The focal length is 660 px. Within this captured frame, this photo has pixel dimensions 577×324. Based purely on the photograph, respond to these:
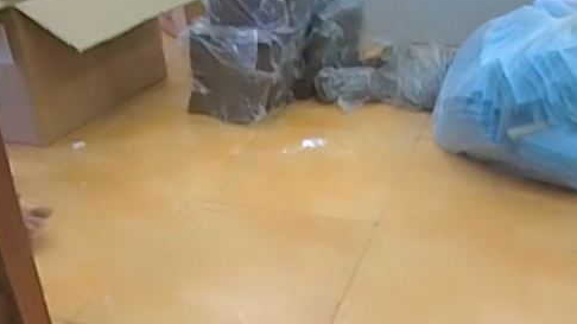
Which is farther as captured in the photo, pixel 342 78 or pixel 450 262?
pixel 342 78

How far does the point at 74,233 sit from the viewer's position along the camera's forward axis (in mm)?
1261

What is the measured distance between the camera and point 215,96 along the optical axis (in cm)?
176.7

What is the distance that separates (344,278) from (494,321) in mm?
256

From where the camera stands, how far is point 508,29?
4.635ft

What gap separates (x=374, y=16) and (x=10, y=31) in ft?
4.01

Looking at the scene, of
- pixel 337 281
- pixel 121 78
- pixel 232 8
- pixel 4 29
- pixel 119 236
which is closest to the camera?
pixel 337 281

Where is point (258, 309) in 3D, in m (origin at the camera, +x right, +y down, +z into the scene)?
(-0.048, 0.235, 1.082)

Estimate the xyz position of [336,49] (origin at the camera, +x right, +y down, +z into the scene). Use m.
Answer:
(0.132, -0.311, 1.815)

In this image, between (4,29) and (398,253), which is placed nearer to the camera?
(398,253)

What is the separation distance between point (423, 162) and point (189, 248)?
22.41 inches

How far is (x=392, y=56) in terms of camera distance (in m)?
1.84

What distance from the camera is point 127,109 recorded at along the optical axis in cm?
191.3

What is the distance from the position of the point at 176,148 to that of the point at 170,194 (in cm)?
22.4

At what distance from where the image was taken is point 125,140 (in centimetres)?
169.9

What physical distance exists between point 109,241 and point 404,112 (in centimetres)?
87.1

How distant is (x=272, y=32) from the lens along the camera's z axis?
66.18 inches

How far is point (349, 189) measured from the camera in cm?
140.7

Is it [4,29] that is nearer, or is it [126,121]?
[4,29]

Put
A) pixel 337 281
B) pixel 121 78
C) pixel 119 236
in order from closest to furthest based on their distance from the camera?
pixel 337 281, pixel 119 236, pixel 121 78

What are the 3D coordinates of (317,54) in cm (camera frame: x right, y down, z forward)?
(7.9, -29.5, 180.0)

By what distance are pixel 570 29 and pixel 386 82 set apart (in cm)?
59.3

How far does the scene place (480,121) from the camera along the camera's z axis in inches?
52.58
